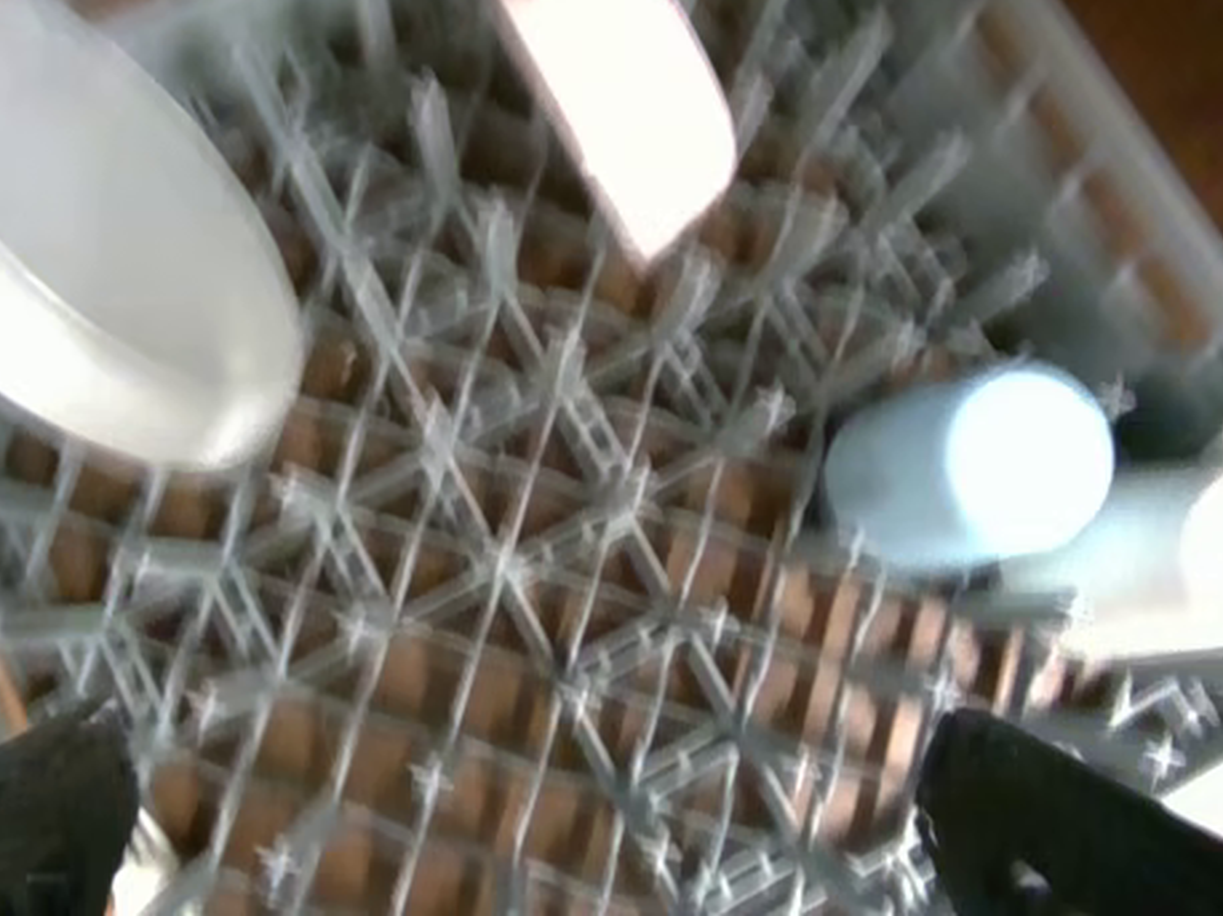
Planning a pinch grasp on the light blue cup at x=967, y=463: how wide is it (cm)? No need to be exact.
Approx. 6 cm
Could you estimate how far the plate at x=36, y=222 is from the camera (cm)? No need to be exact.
Approx. 23 cm
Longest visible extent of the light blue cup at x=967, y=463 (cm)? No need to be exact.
Approx. 10 cm
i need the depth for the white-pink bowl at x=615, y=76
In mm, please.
Approx. 282 mm
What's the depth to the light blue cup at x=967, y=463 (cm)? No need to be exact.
Approx. 28 cm
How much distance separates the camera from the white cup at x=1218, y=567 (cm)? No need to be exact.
Approx. 28 cm
